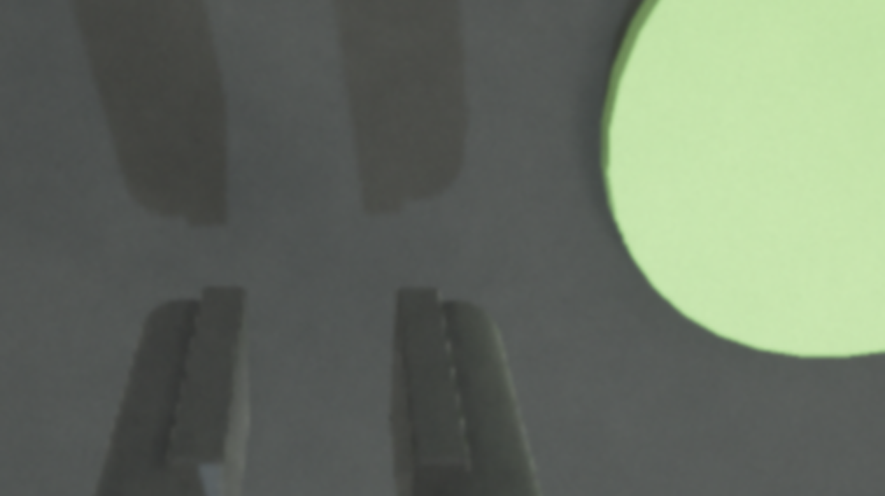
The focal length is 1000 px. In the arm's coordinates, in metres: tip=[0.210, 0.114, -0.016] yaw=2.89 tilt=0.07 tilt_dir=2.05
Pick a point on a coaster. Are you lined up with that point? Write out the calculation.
Coaster: at (874, 87)
Where the gripper would land: (316, 282)
Error right in the image ≈ 0.084 m
Error up in the image ≈ 0.036 m
Image right, in the arm's axes = (cos(yaw), sin(yaw)) = (cos(2.89), sin(2.89)) = (-0.969, 0.249)
Image up, in the arm's axes = (-sin(yaw), cos(yaw)) = (-0.249, -0.969)
Move = error right × image right + error up × image up = 0.084 × (-0.969, 0.249) + 0.036 × (-0.249, -0.969) = (-0.090, -0.014) m
Target = tip + move = (0.210, 0.114) + (-0.090, -0.014) = (0.120, 0.100) m
Length of the move = √((-0.090)² + (-0.014)²) = 0.091 m
Lined up (within 0.02 m)? 0.091 ≥ 0.02, so no
